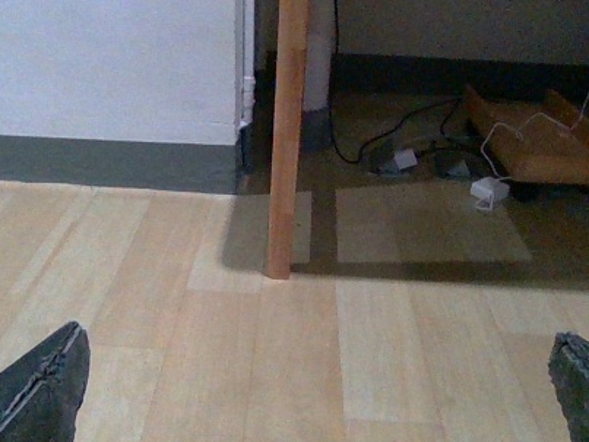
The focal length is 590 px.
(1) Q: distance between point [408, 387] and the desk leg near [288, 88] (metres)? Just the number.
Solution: 0.441
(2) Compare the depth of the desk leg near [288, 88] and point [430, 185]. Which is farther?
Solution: point [430, 185]
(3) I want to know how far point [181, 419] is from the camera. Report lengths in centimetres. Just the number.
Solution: 72.4
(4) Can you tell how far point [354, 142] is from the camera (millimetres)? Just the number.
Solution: 1470
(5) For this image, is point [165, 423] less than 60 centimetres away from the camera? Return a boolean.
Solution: false
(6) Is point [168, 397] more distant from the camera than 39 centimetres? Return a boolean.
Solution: true
